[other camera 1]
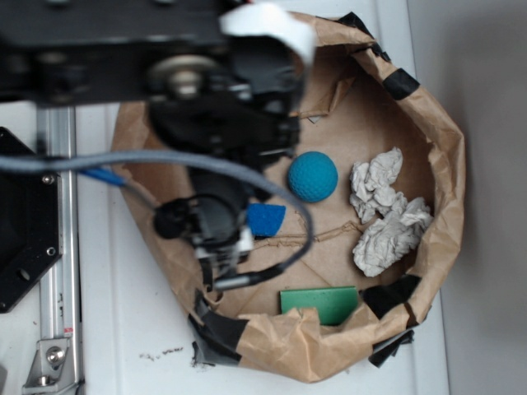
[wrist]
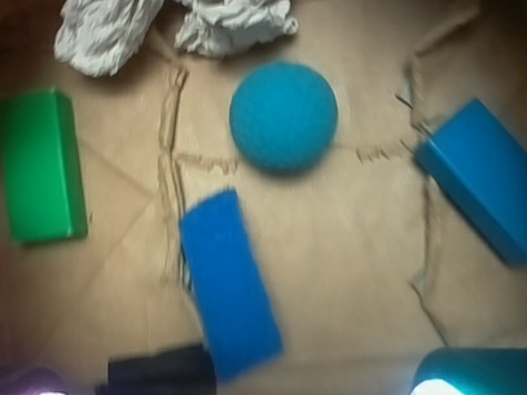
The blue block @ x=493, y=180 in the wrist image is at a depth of 16.8 centimetres.
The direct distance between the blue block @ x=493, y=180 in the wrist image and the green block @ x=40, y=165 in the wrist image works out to 18.2 centimetres.
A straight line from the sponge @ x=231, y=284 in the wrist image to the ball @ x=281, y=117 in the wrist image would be 6.4 centimetres long.
